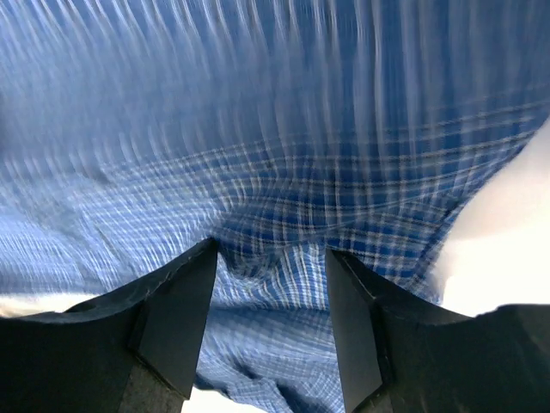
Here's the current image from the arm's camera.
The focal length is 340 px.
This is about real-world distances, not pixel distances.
the point at <277, 126> to the point at <339, 248> dist: 6 cm.
the point at <339, 248> camera range: 14 cm.
depth order the point at <41, 177> vs the point at <277, 126> - farther: The point at <41, 177>.
the shirt located at <284, 128> z-depth: 11 cm.
camera depth of the point at <436, 40>: 8 cm.
measured distance the point at <436, 40> to the shirt located at <284, 128>: 5 cm.
the point at <369, 393>/the point at <103, 21> farther from lens: The point at <103, 21>.
true distance the point at <143, 342> to the point at <41, 177>: 13 cm.
